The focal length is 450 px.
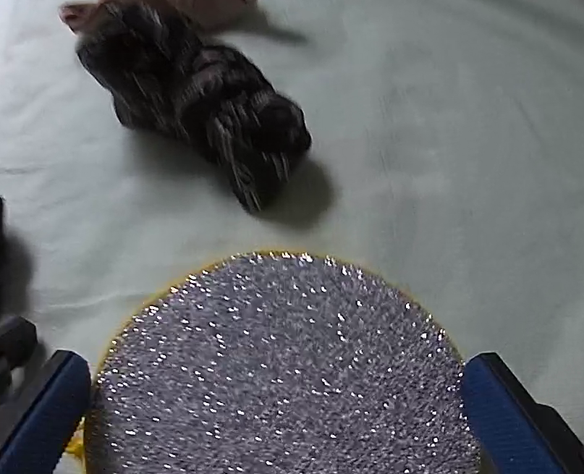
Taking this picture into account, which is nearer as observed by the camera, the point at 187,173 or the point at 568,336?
the point at 568,336

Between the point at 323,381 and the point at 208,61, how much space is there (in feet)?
0.382

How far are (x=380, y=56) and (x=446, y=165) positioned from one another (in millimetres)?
73

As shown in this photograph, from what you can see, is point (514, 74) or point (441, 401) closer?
point (441, 401)

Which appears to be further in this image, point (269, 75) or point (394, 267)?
point (269, 75)

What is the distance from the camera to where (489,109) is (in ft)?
0.581

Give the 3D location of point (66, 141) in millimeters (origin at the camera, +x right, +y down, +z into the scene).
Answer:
(-111, -47, 197)

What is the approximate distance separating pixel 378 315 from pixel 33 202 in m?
0.159

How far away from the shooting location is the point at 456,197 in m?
0.156

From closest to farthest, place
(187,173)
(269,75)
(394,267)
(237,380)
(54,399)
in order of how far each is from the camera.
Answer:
(54,399) < (237,380) < (394,267) < (187,173) < (269,75)

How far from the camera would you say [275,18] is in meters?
0.227

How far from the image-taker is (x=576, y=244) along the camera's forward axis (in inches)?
5.50

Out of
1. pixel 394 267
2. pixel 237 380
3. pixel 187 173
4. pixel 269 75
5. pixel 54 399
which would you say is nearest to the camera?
pixel 54 399

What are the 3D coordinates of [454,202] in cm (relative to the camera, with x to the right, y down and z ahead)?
(5.9, -1.2, 15.5)

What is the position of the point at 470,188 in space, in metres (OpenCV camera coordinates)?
(0.067, -0.018, 0.158)

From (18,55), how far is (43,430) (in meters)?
0.278

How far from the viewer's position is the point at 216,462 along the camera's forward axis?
9.7cm

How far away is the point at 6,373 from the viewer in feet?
0.399

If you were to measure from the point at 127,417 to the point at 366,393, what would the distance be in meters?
0.063

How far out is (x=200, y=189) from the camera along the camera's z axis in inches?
6.75

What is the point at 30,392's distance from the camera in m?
0.082

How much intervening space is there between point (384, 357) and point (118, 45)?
0.486 ft

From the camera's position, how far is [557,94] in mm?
178
